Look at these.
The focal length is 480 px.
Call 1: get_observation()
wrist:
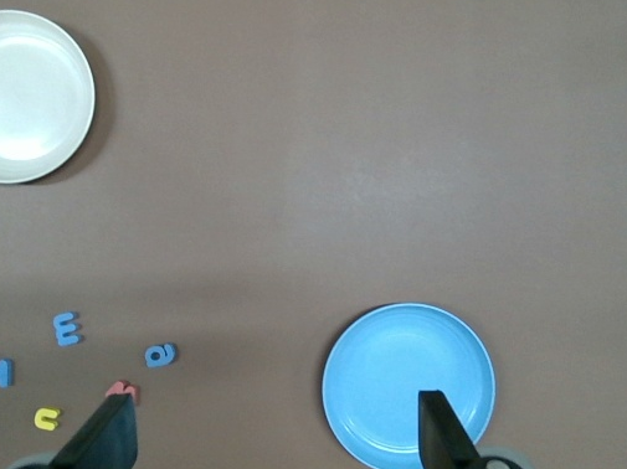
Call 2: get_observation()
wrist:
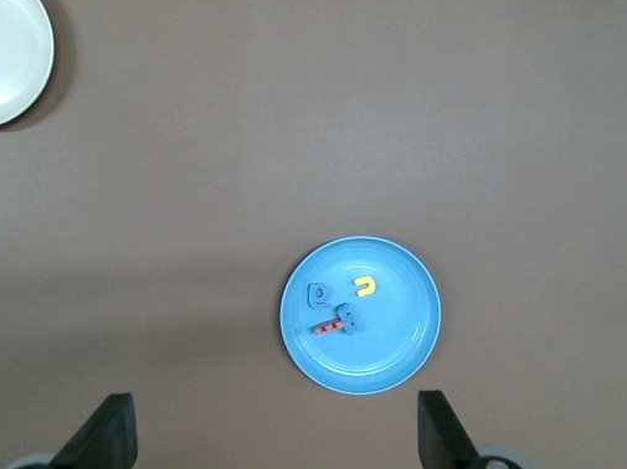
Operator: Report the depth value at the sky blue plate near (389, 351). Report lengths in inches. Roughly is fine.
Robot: It's roughly 24 inches from the lens.
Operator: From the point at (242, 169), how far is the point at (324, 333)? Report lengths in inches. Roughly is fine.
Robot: Approximately 9 inches.
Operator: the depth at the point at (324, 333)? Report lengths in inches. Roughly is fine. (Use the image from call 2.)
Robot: 24 inches from the camera.
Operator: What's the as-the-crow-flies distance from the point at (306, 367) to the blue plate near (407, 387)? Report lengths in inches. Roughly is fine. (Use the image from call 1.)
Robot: approx 5 inches
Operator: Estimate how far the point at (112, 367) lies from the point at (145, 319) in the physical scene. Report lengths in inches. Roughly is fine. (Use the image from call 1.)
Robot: They're about 3 inches apart.
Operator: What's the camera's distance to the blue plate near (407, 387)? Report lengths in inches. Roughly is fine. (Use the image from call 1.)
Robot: Around 22 inches.
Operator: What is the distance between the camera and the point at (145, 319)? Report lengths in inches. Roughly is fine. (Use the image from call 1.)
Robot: Somewhere near 22 inches.
